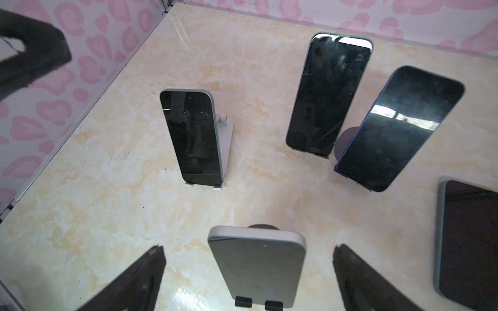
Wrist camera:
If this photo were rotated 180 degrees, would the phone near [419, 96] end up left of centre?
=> Yes
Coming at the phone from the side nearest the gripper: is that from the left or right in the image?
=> Left
